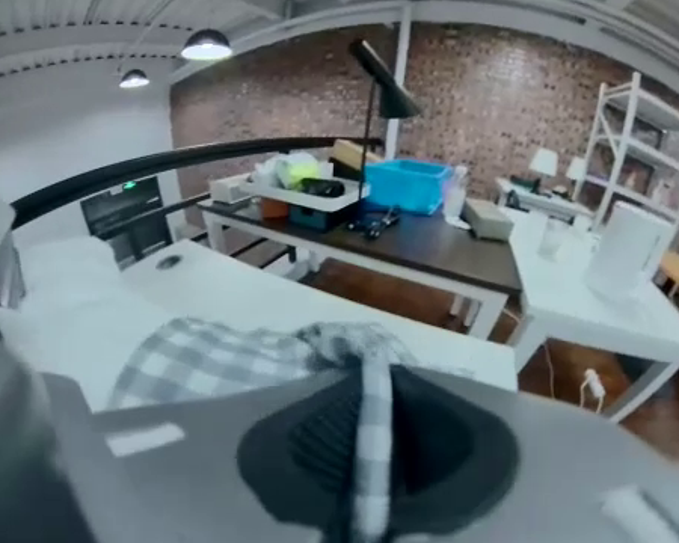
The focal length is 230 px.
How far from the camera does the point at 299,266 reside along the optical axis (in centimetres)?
176.7

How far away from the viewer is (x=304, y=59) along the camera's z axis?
2.385 metres

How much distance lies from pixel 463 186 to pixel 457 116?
1.908 m

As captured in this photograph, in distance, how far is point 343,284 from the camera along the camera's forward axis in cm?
169.9

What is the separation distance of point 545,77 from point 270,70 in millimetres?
3578

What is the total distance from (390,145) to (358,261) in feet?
7.260

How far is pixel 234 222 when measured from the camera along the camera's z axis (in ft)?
2.752

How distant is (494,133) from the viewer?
1739mm

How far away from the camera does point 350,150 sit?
939mm

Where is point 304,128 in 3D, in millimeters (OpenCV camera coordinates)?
(-562, -1982, 2896)

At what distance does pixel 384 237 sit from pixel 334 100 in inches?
110.23

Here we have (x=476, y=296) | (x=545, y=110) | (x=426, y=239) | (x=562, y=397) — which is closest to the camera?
(x=476, y=296)

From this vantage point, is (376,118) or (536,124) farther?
(376,118)

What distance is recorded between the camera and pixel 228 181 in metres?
0.876

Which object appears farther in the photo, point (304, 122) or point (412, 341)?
point (304, 122)

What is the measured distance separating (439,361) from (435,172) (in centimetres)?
102.7

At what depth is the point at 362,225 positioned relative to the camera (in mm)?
647

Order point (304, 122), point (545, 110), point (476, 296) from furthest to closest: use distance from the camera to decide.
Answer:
point (304, 122) > point (545, 110) > point (476, 296)

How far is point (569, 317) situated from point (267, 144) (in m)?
1.488

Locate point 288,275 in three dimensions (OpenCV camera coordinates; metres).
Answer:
(-0.364, 0.028, 1.654)

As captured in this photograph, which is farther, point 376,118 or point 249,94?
point 249,94

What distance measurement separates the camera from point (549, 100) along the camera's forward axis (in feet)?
4.133

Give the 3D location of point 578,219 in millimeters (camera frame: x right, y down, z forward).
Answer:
(978, -206, 610)
